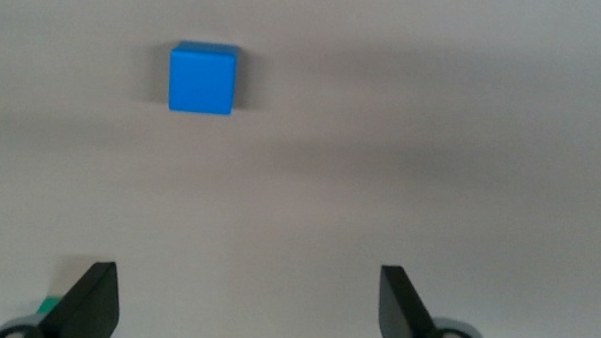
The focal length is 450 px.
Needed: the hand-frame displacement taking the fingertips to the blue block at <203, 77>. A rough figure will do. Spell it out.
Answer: left by five centimetres / up by seven centimetres / forward by twenty centimetres
